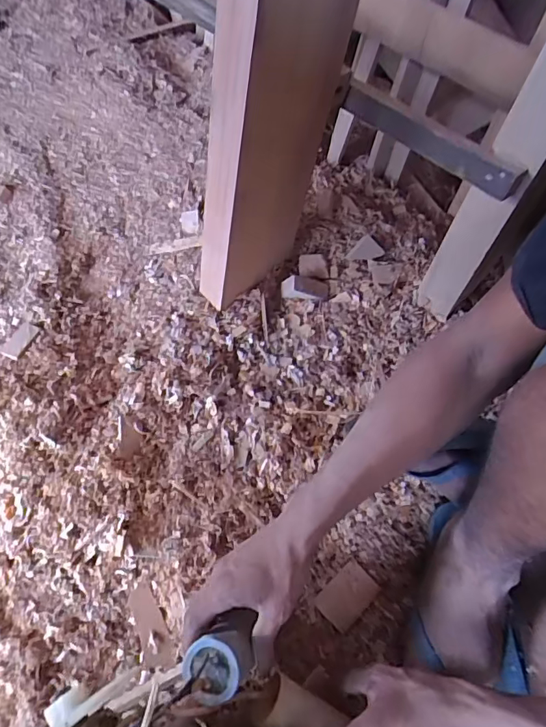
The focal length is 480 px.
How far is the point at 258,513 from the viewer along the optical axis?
1.804ft

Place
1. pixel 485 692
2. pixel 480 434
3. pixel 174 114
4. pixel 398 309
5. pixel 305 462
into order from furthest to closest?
pixel 174 114, pixel 398 309, pixel 305 462, pixel 480 434, pixel 485 692

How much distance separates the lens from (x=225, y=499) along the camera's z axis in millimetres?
552

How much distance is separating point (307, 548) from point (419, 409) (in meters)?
0.157

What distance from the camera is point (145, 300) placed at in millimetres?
665

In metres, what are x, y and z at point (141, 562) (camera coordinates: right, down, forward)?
(-0.144, 0.217, 0.525)

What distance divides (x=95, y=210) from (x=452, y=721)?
2.507ft

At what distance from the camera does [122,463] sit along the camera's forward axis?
1.812 feet

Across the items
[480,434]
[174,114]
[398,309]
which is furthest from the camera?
[174,114]

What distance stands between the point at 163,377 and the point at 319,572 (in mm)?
289

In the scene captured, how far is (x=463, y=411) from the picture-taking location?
416 millimetres

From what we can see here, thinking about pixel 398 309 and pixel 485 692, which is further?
pixel 398 309

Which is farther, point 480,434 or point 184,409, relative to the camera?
point 184,409

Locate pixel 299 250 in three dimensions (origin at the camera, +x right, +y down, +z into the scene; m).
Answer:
(0.039, -0.165, 0.704)

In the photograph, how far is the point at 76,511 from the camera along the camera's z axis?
0.528m

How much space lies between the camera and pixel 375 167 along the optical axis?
746 mm

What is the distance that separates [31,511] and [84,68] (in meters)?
0.724

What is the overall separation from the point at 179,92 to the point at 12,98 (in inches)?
11.68

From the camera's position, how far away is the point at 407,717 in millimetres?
383

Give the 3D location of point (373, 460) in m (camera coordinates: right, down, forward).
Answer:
(0.086, 0.084, 0.414)

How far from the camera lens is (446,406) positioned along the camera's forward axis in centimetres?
41.0

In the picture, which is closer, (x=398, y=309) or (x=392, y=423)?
(x=392, y=423)

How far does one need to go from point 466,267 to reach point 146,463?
1.418 feet
